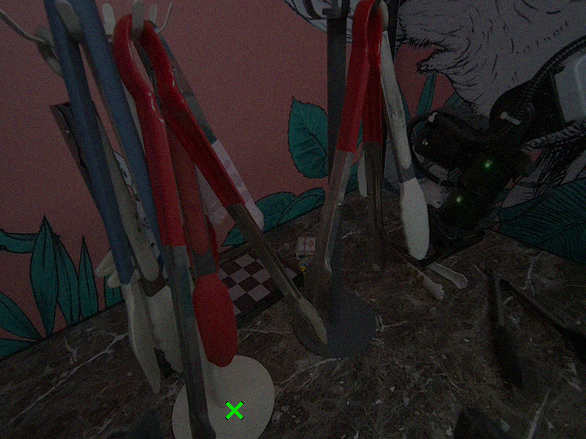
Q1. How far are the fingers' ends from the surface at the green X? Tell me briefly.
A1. Around 36 cm to the surface at the green X.

